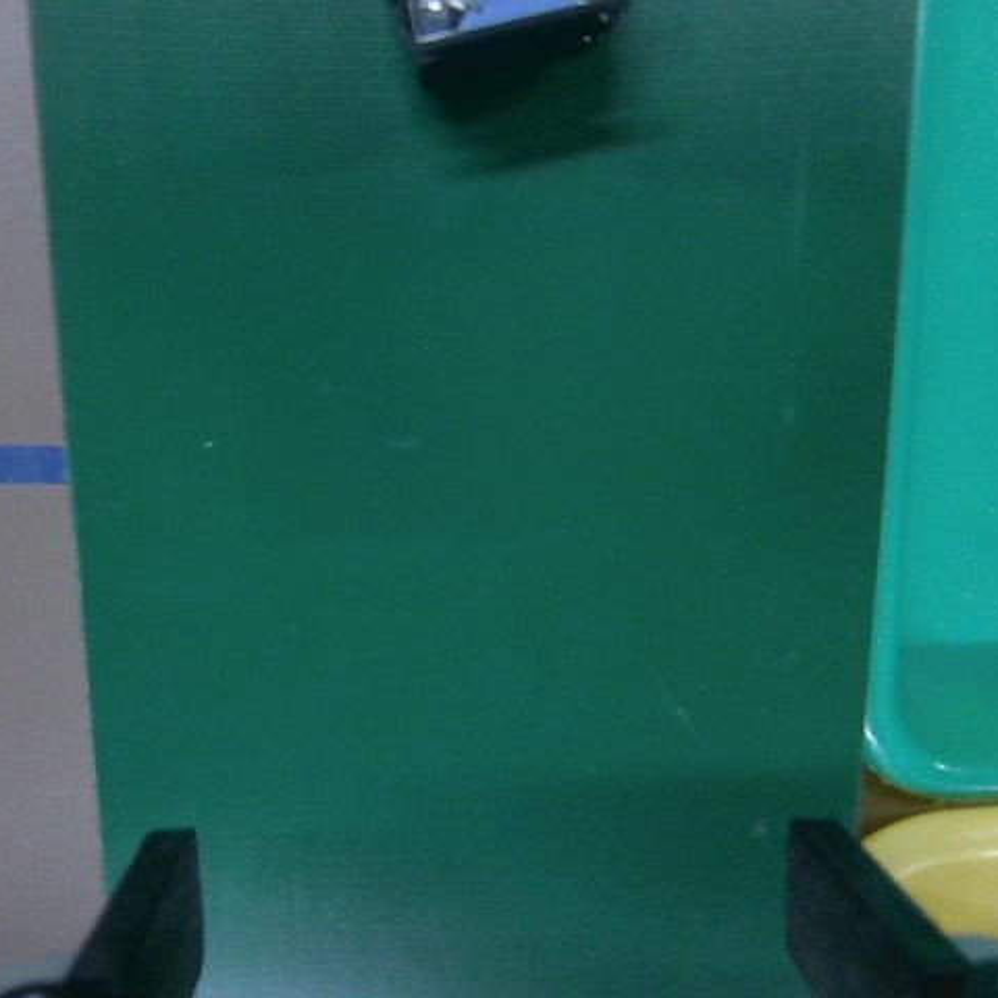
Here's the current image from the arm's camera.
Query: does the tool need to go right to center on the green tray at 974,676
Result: yep
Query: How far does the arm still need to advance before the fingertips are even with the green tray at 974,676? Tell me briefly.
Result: The approach-axis offset between the TCP and the green tray at 974,676 is 94 millimeters.
